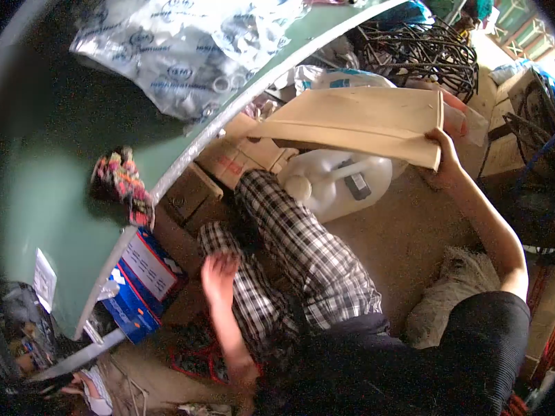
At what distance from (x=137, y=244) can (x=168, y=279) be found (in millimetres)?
168

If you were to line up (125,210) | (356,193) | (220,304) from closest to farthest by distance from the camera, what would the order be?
(125,210)
(220,304)
(356,193)

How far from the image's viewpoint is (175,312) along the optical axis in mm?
621

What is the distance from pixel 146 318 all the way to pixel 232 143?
0.725 metres

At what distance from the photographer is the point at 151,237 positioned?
648 mm

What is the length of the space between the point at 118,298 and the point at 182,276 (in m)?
0.274

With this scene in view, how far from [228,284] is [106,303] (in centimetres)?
57.4

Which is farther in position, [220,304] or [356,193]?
[356,193]

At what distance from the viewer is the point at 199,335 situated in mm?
604

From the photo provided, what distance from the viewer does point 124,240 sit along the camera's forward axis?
0.353 metres

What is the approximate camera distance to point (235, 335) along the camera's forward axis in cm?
37.0

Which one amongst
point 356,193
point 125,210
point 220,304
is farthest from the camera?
point 356,193

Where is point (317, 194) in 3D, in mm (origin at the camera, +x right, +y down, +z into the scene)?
(102, -35, 535)

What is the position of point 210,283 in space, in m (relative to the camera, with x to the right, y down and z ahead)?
(-0.134, 0.152, 0.394)

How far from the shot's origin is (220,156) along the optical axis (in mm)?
792

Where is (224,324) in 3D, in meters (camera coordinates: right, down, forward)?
(-0.104, 0.231, 0.369)

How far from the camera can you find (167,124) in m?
0.357

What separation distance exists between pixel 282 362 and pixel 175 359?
0.469m

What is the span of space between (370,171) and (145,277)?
0.789 m

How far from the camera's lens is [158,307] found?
607 millimetres

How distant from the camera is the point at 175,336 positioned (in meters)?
0.574

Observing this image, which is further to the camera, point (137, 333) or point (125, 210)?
point (137, 333)

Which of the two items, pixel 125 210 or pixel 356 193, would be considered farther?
pixel 356 193
